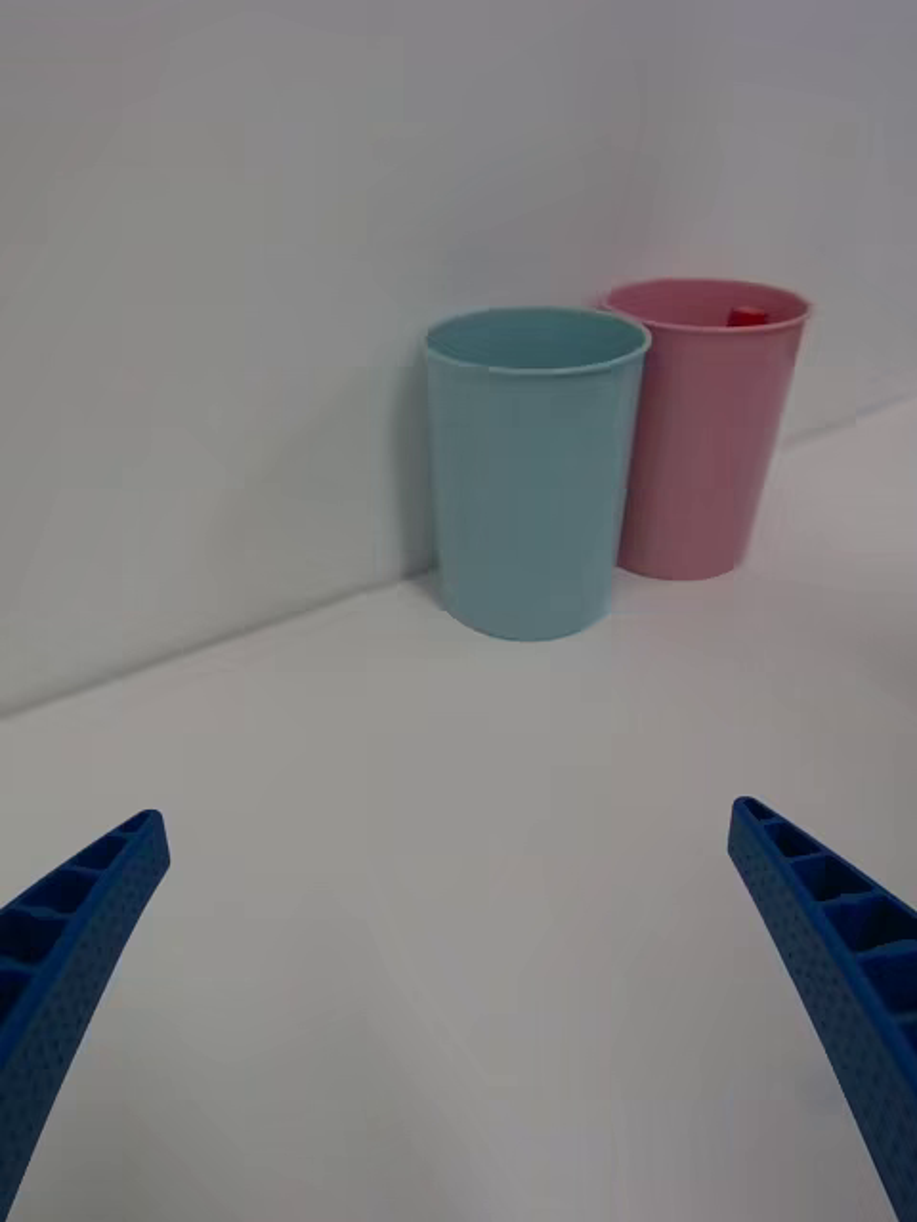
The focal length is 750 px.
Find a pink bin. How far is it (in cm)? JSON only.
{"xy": [705, 424], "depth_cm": 58.1}
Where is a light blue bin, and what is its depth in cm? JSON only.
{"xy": [532, 470], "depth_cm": 51.6}
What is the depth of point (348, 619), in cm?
63.6
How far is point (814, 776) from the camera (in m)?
0.46
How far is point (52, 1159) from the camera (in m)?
0.31
